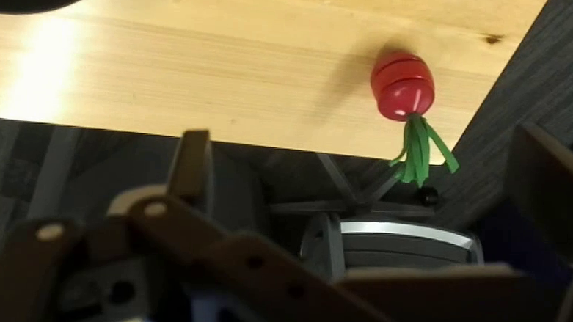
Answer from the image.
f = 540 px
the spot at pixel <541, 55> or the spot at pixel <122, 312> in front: The spot at pixel <122, 312>
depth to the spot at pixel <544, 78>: 1.50m
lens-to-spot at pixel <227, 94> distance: 0.48m
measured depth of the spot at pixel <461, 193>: 1.81m
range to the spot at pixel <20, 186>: 1.67m
